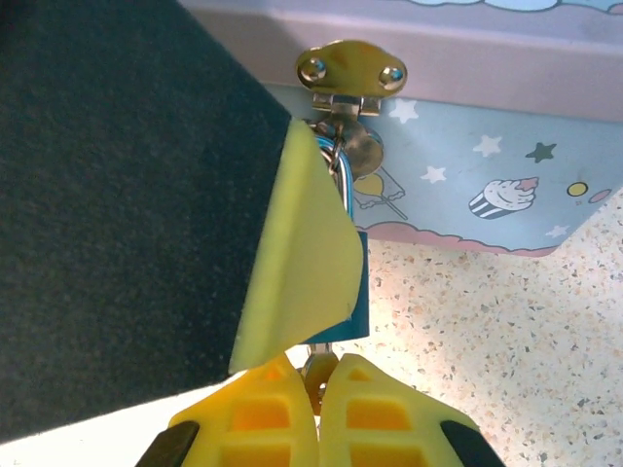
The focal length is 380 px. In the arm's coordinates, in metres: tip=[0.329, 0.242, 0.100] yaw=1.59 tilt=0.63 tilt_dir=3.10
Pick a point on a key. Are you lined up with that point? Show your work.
Key: pixel (316, 374)
Spot straight below the gripper: (310, 343)
Offset right in the image ≈ -0.001 m
Offset up in the image ≈ 0.003 m
Image right, in the arm's axes = (cos(yaw), sin(yaw)) = (cos(1.59), sin(1.59)) = (-0.019, 1.000)
Image up, in the arm's axes = (-sin(yaw), cos(yaw)) = (-1.000, -0.019)
Move = offset right × image right + offset up × image up = -0.001 × (-0.019, 1.000) + 0.003 × (-1.000, -0.019) = (-0.003, -0.001) m
Goal = tip + move = (0.329, 0.242) + (-0.003, -0.001) = (0.326, 0.241) m
Length of the move = √((-0.003)² + (-0.001)²) = 0.003 m
Lined up (within 0.02 m)? 0.003 < 0.02, so yes
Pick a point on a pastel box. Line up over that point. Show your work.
Pastel box: pixel (487, 165)
Spot straight below the gripper: (310, 343)
Offset right in the image ≈ 0.050 m
Offset up in the image ≈ 0.056 m
Image right, in the arm's axes = (cos(yaw), sin(yaw)) = (cos(1.59), sin(1.59)) = (-0.019, 1.000)
Image up, in the arm's axes = (-sin(yaw), cos(yaw)) = (-1.000, -0.019)
Move = offset right × image right + offset up × image up = 0.050 × (-0.019, 1.000) + 0.056 × (-1.000, -0.019) = (-0.057, 0.049) m
Goal = tip + move = (0.329, 0.242) + (-0.057, 0.049) = (0.272, 0.291) m
Length of the move = √((-0.057)² + 0.049²) = 0.075 m
Lined up before moving (within 0.02 m)? 0.075 ≥ 0.02, so no
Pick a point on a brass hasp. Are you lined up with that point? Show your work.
Brass hasp: pixel (350, 71)
Spot straight below the gripper: (310, 343)
Offset right in the image ≈ 0.007 m
Offset up in the image ≈ 0.069 m
Image right, in the arm's axes = (cos(yaw), sin(yaw)) = (cos(1.59), sin(1.59)) = (-0.019, 1.000)
Image up, in the arm's axes = (-sin(yaw), cos(yaw)) = (-1.000, -0.019)
Move = offset right × image right + offset up × image up = 0.007 × (-0.019, 1.000) + 0.069 × (-1.000, -0.019) = (-0.069, 0.006) m
Goal = tip + move = (0.329, 0.242) + (-0.069, 0.006) = (0.260, 0.248) m
Length of the move = √((-0.069)² + 0.006²) = 0.069 m
Lined up (within 0.02 m)? 0.069 ≥ 0.02, so no
